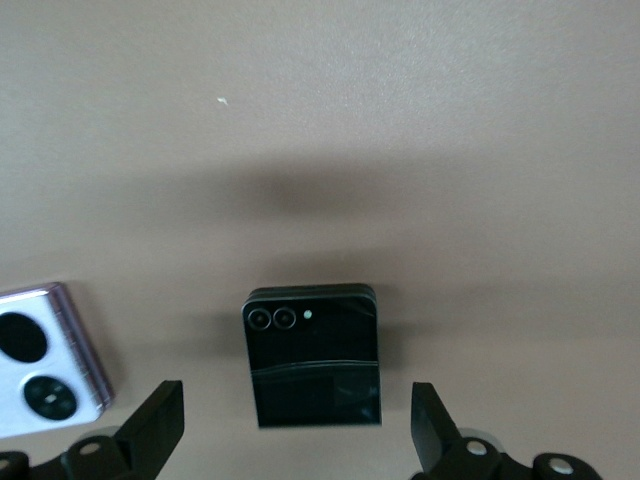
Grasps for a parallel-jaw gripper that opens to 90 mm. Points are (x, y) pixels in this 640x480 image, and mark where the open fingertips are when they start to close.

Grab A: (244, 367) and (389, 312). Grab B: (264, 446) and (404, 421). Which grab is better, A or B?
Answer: A

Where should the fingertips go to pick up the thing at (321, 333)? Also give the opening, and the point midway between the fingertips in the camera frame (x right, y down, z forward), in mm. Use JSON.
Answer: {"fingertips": [[237, 357], [395, 351]], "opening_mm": 90, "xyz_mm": [-4, 63, 220]}

